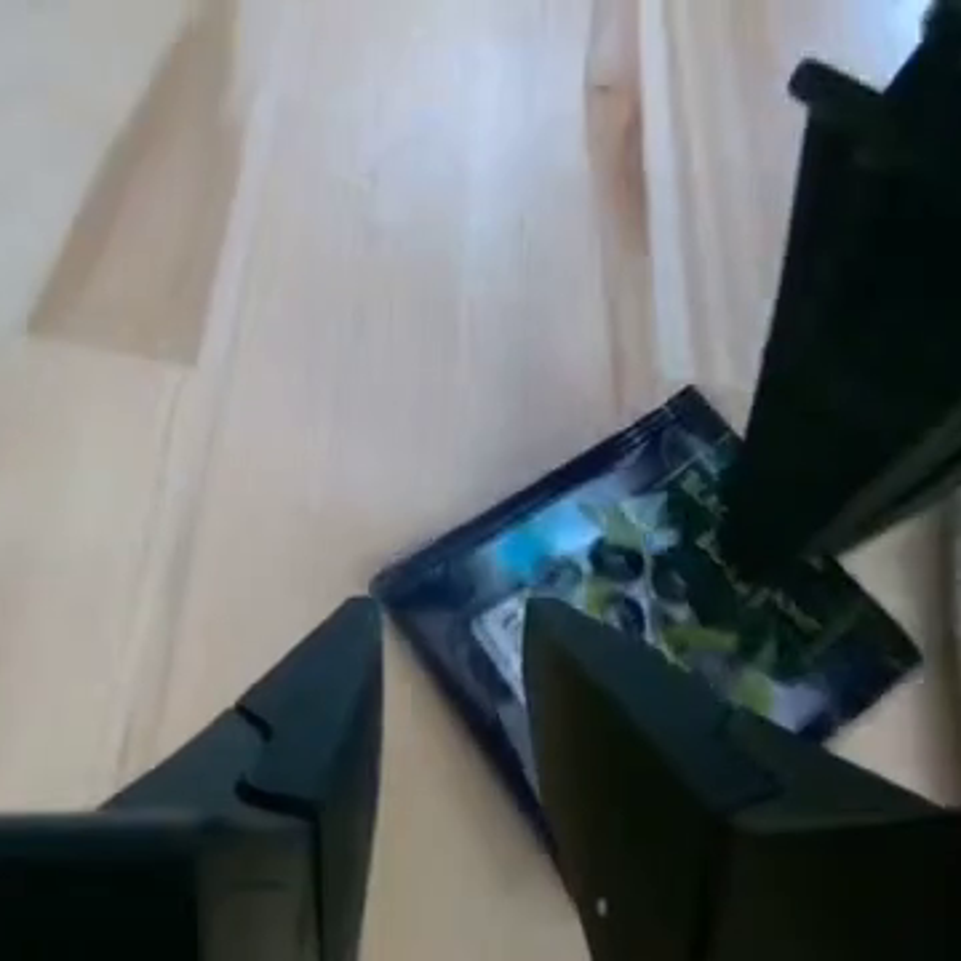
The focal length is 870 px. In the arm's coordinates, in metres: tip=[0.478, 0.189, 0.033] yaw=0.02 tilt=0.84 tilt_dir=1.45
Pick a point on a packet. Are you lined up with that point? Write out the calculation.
Packet: pixel (650, 588)
Spot straight below the gripper: (421, 690)
Gap right in the picture ~ 0.037 m
Gap up in the picture ~ 0.016 m
Picture right, in the arm's axes = (cos(yaw), sin(yaw)) = (cos(0.02), sin(0.02)) = (1.000, 0.020)
Picture up, in the arm's axes = (-sin(yaw), cos(yaw)) = (-0.020, 1.000)
Move = gap right * picture right + gap up * picture up = 0.037 * (1.000, 0.020) + 0.016 * (-0.020, 1.000) = (0.037, 0.017) m
Target = tip + move = (0.478, 0.189) + (0.037, 0.017) = (0.515, 0.206) m
Distance to move = sqrt(0.037**2 + 0.017**2) = 0.041 m
Lined up (within 0.02 m)? 0.041 >= 0.02, so no
